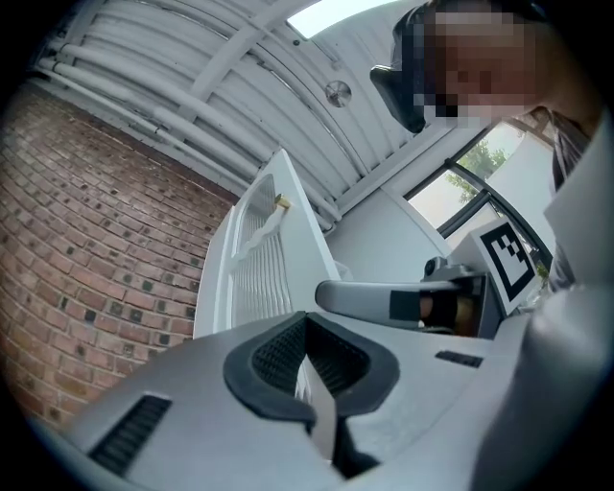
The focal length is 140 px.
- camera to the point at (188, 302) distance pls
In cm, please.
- I'd say 46.9 centimetres.
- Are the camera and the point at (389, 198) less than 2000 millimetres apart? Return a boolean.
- True
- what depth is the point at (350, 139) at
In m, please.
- Roughly 1.349 metres from the viewpoint.
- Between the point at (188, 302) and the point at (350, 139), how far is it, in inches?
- That's roughly 74.9 inches.
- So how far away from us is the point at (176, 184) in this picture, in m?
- The depth is 0.704 metres.
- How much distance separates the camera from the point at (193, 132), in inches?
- Depth: 26.8 inches.
